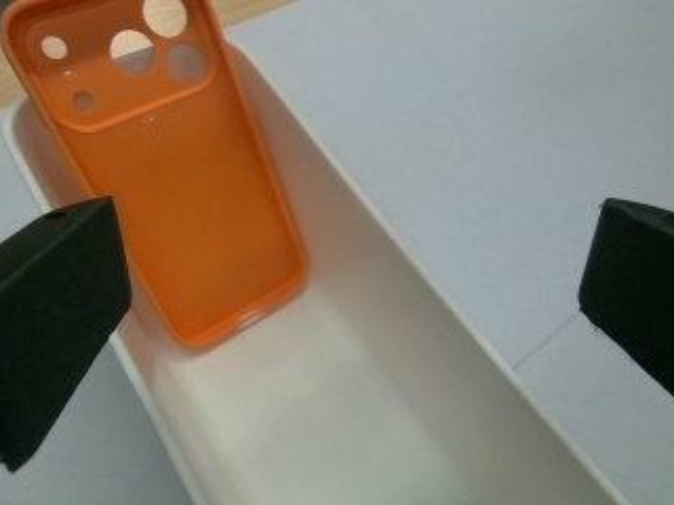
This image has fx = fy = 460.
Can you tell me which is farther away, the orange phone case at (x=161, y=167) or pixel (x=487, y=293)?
pixel (x=487, y=293)

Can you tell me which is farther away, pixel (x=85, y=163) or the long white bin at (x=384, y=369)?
the long white bin at (x=384, y=369)

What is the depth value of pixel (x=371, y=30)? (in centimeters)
about 34.8 centimeters

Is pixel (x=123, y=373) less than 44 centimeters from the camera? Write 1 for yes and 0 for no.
1

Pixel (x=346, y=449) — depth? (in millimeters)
about 209 millimeters

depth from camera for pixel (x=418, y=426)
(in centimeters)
about 21.7 centimeters

